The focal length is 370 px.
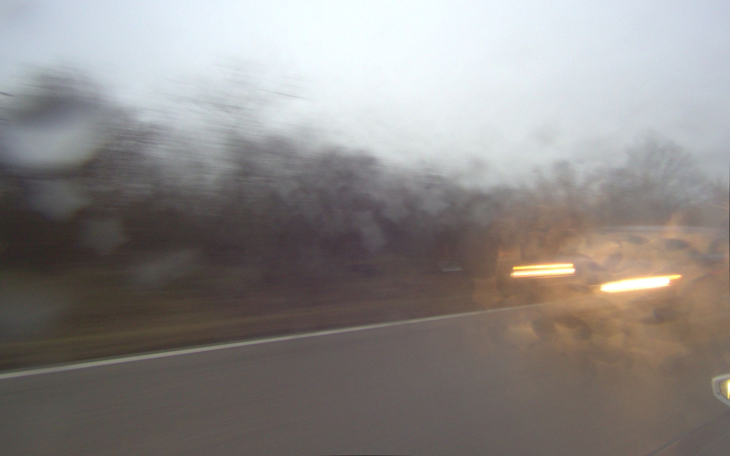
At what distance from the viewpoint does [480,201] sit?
13.6 metres

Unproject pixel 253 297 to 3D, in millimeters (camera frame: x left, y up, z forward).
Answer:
(2438, -1370, 8013)

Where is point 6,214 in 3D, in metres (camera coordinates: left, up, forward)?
(7.32, 0.31, 7.57)

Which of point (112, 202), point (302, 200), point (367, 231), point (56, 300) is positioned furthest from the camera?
point (367, 231)

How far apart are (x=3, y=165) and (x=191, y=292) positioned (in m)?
4.55

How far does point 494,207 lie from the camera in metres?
14.6

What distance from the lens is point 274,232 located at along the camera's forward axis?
9.69 m

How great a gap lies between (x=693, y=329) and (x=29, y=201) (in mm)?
11912

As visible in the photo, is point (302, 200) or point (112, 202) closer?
point (112, 202)

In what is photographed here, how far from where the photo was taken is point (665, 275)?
577 cm

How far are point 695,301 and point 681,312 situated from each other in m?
0.45

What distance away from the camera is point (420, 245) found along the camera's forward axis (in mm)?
12211

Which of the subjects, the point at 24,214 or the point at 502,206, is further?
the point at 502,206

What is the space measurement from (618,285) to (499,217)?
8.58m

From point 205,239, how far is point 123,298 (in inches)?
92.5

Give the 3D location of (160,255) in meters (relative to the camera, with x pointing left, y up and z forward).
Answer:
(4.53, -0.53, 8.20)

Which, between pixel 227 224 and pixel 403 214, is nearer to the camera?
pixel 227 224

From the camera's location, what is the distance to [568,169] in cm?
2097

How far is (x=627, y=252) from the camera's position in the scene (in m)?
6.23

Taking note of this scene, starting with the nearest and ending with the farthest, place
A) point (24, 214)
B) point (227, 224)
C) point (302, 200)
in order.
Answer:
1. point (24, 214)
2. point (227, 224)
3. point (302, 200)

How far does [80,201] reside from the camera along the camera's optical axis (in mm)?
7612

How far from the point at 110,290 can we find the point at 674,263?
9.69 m

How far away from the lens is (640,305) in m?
5.81
